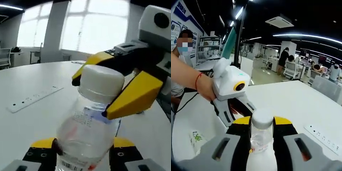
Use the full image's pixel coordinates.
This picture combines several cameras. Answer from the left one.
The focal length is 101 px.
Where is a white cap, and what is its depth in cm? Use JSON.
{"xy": [103, 81], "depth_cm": 6.3}
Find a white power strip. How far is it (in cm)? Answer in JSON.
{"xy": [34, 99], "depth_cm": 34.0}
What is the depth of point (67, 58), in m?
2.583
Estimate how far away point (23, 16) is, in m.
2.820
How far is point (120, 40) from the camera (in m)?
2.056
